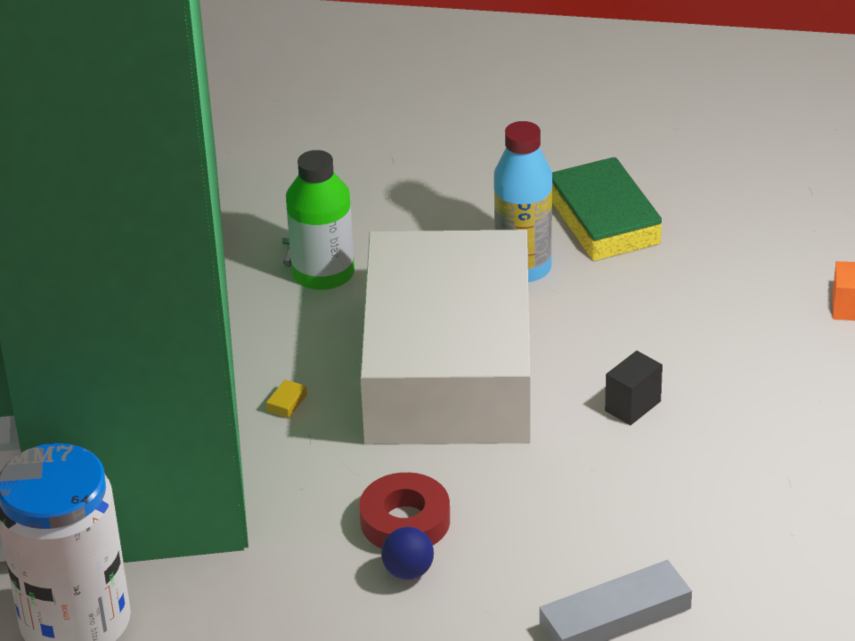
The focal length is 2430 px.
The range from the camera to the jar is 1.71 meters.
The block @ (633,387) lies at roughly 1.94 meters from the camera.
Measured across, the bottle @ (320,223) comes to 0.05 meters.
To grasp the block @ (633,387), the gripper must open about 0.06 meters.
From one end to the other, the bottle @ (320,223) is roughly 0.12 meters.
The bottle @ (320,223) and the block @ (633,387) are 0.31 meters apart.
